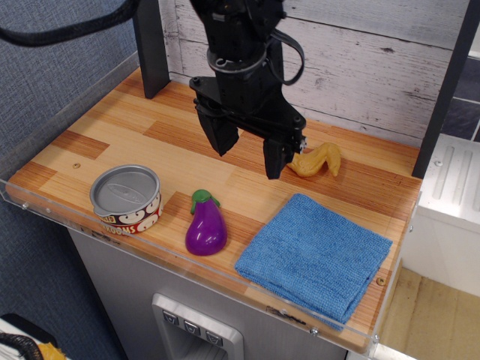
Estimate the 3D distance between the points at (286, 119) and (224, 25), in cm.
7.9
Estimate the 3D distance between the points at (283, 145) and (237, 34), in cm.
9.2
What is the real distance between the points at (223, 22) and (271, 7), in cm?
3.2
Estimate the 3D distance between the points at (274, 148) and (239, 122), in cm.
4.0
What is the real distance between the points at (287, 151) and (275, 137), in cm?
1.8
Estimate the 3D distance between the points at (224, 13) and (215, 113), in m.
0.10
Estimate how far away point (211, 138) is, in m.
0.38
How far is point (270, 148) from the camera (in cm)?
33.8
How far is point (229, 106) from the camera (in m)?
0.34
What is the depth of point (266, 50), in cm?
30.9
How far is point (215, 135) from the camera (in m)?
0.38
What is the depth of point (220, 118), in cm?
37.0
